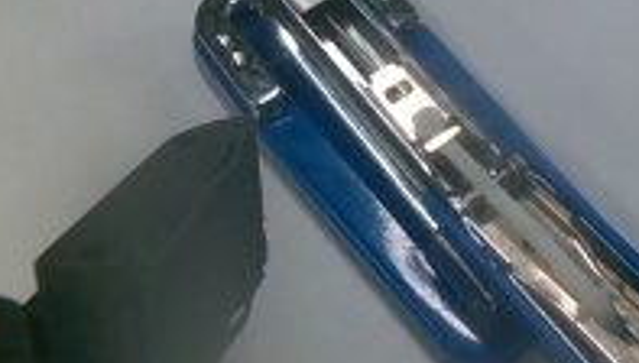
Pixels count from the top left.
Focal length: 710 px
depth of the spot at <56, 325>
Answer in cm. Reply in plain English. Looking through the camera, the spot at <56, 325> is about 7 cm away.
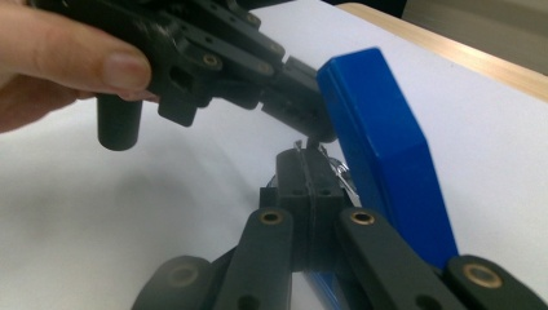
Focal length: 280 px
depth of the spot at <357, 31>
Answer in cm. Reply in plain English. Looking through the camera, the spot at <357, 31> is about 37 cm away.
